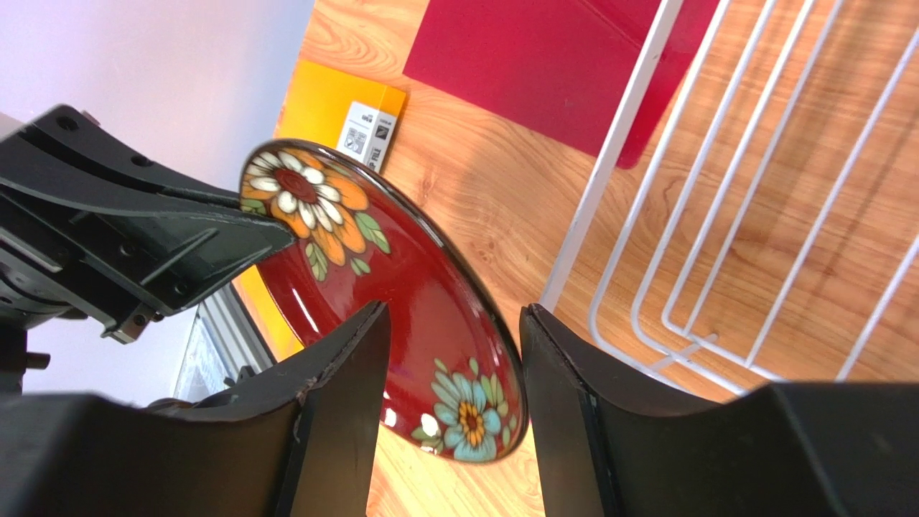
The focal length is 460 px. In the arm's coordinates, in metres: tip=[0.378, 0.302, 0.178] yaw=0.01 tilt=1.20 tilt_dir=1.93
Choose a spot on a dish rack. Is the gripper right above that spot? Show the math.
Dish rack: pixel (691, 349)
Going straight down, the gripper lands at: (462, 310)
Gap right in the image ~ 0.025 m
Gap up in the image ~ -0.015 m
Image right, in the arm's axes = (cos(yaw), sin(yaw)) = (cos(0.01), sin(0.01)) = (1.000, 0.010)
Image up, in the arm's axes = (-sin(yaw), cos(yaw)) = (-0.010, 1.000)
Move = gap right * image right + gap up * image up = 0.025 * (1.000, 0.010) + (-0.015) * (-0.010, 1.000) = (0.025, -0.015) m
New position = tip + move = (0.378, 0.302) + (0.025, -0.015) = (0.403, 0.287) m
Distance to move = sqrt(0.025**2 + (-0.015)**2) = 0.029 m
Lined up (within 0.02 m)? 0.029 >= 0.02, so no
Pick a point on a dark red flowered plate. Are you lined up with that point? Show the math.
Dark red flowered plate: pixel (371, 253)
Going straight down, the gripper lands at: (462, 310)
Gap right in the image ~ -0.041 m
Gap up in the image ~ 0.023 m
Image right, in the arm's axes = (cos(yaw), sin(yaw)) = (cos(0.01), sin(0.01)) = (1.000, 0.010)
Image up, in the arm's axes = (-sin(yaw), cos(yaw)) = (-0.010, 1.000)
Move = gap right * image right + gap up * image up = -0.041 * (1.000, 0.010) + 0.023 * (-0.010, 1.000) = (-0.041, 0.023) m
New position = tip + move = (0.378, 0.302) + (-0.041, 0.023) = (0.337, 0.325) m
Distance to move = sqrt((-0.041)**2 + 0.023**2) = 0.047 m
Lined up (within 0.02 m)? 0.047 >= 0.02, so no
